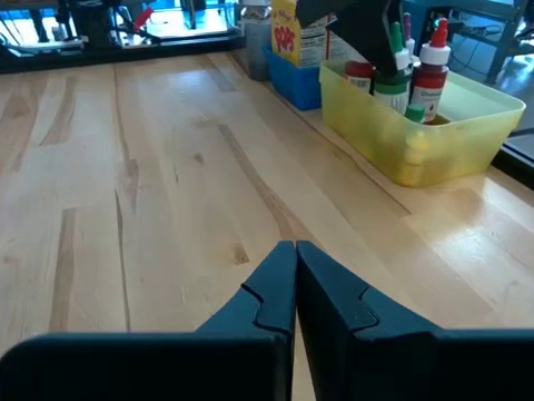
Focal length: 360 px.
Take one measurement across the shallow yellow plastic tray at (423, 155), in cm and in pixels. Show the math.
True size ≈ 18.5 cm
Edge pixels: (324, 119), (507, 137)
Apparent size = sqrt((507 - 324)^2 + (137 - 119)^2) = 184 px
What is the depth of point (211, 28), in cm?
70.5
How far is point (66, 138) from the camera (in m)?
0.409
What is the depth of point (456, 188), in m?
0.335
